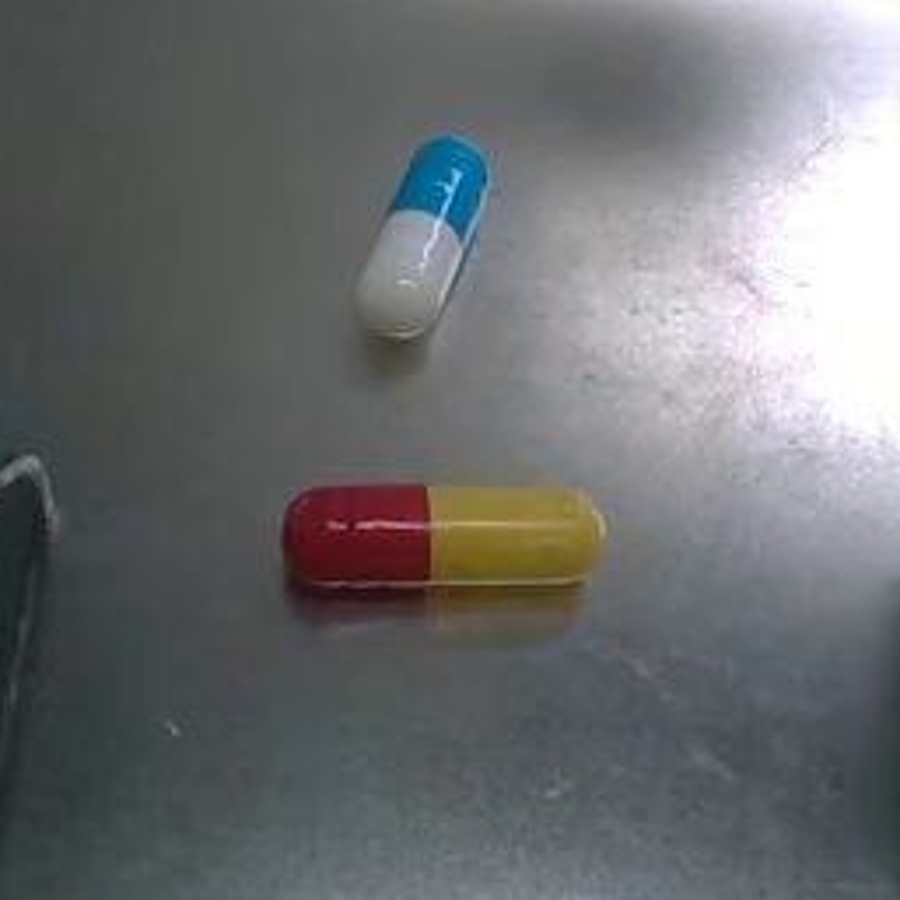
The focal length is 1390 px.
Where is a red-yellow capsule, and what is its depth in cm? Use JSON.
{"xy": [351, 534], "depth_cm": 10.0}
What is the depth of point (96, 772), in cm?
9.3
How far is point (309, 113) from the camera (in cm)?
12.8
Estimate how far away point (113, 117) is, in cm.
12.7
